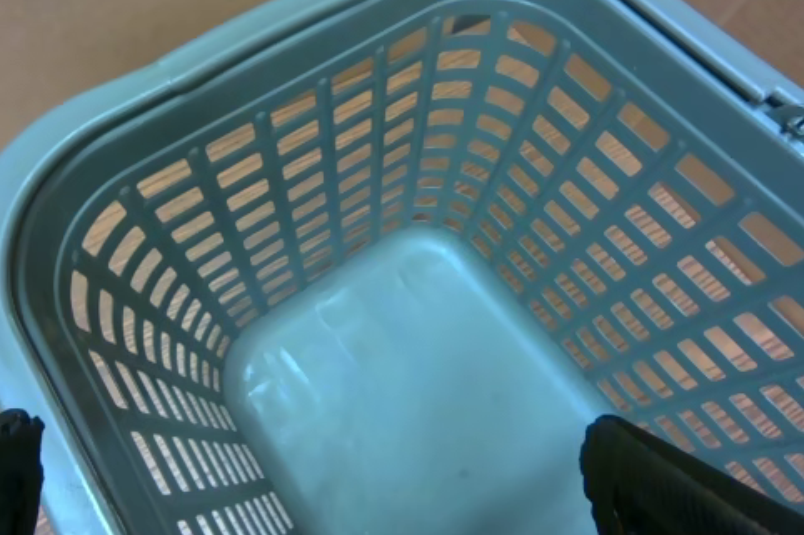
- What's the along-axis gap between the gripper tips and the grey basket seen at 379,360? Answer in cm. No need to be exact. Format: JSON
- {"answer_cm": 27}
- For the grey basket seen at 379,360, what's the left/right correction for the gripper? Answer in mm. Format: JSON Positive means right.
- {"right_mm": 40}
